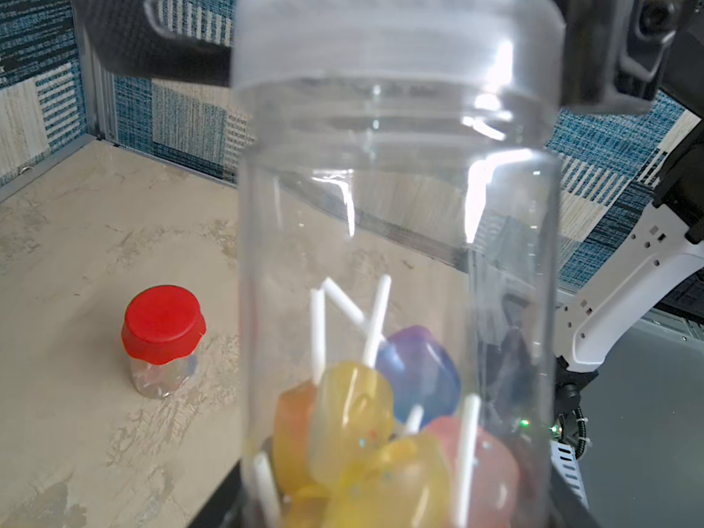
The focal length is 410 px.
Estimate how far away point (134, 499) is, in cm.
37.1
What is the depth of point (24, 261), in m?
0.494
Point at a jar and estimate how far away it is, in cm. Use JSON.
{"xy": [162, 331], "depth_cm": 38.7}
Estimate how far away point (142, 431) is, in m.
0.411
